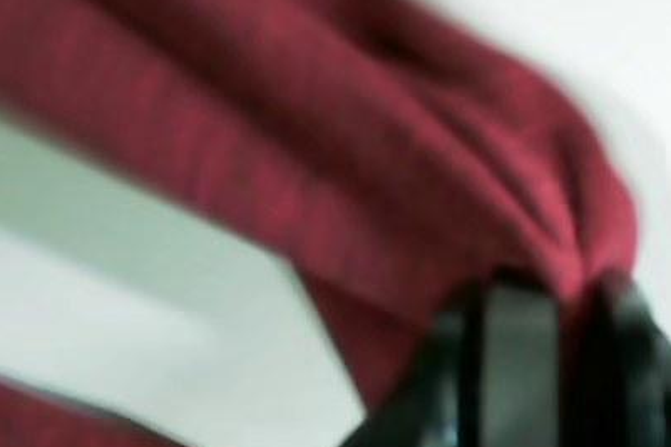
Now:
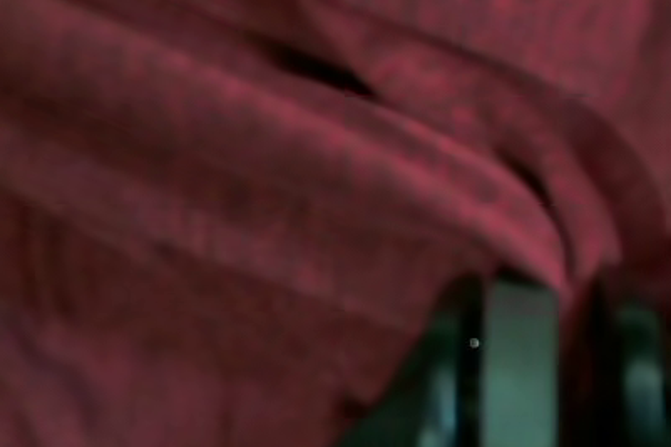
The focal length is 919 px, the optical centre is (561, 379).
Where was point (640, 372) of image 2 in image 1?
on the gripper
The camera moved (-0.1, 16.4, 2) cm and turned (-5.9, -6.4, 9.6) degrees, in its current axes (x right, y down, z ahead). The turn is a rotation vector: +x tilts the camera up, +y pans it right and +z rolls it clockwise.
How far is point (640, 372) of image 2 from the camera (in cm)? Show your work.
Match in image 1: it moves with the camera, so can't triangulate
Estimated depth ≈ 9.6 cm
